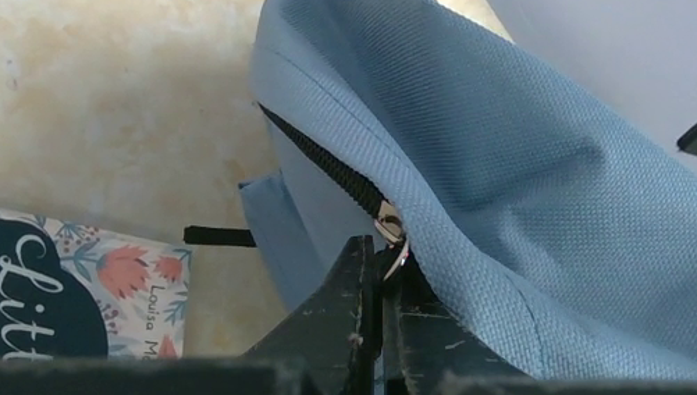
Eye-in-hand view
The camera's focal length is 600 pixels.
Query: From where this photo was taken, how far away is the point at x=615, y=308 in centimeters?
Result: I'd say 13.8 centimetres.
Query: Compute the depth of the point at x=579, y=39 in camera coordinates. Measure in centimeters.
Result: Its depth is about 74.8 centimetres.
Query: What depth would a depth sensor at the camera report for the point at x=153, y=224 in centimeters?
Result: Roughly 37.5 centimetres.
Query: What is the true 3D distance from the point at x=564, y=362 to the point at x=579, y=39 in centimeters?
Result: Straight line: 72.2 centimetres.
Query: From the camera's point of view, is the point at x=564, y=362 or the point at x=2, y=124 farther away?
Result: The farther one is the point at x=2, y=124.
